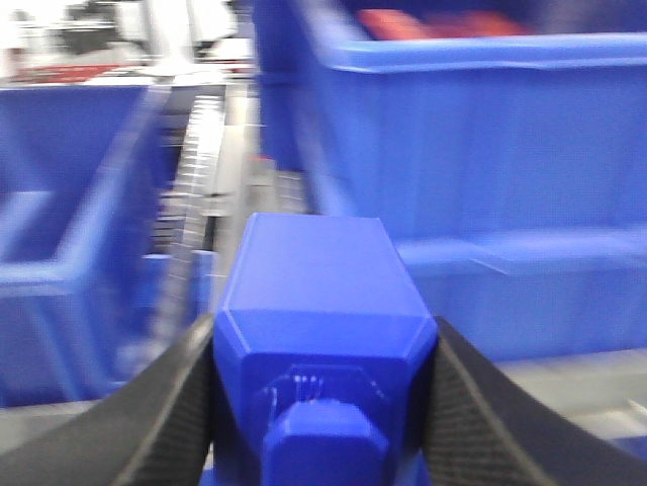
What is the distance between the camera and the point at (217, 320)? A rough figure will do.
Answer: 96 mm
What distance is the point at (585, 61) from the camera at? A rough figure will do.
Answer: 331 mm
Please identify which of the point at (457, 307) and the point at (222, 321) is nearest the camera.
Answer: the point at (222, 321)
